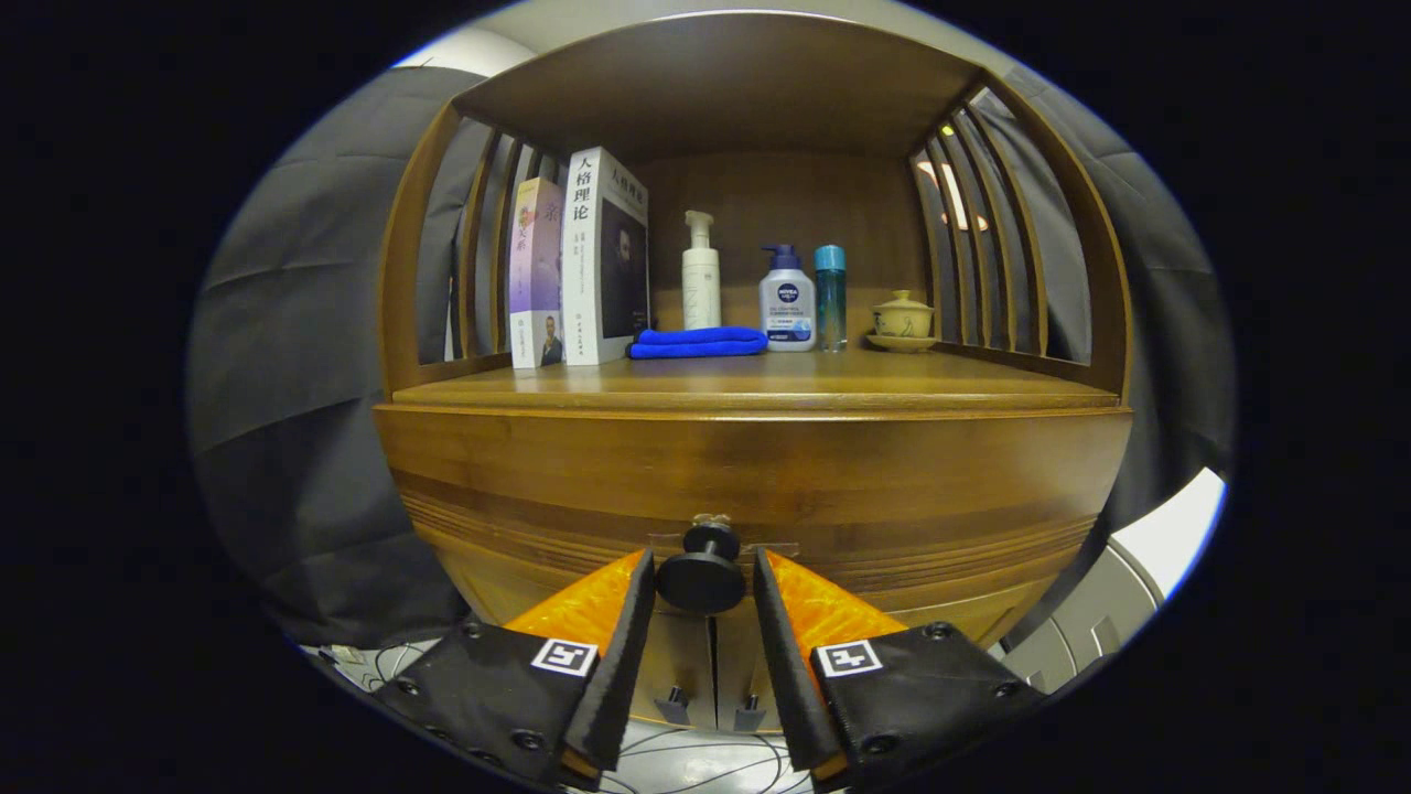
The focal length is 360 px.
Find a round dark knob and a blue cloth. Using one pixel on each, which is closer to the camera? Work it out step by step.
Round dark knob: pixel (698, 577), depth ~ 11.8 cm
Blue cloth: pixel (702, 343), depth ~ 35.2 cm
Comparison: 11.8 < 35.2
Closer: round dark knob
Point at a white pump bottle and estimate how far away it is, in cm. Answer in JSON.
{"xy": [698, 257], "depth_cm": 38.9}
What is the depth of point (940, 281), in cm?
40.0
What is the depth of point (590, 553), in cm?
18.2
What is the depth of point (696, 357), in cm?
35.2
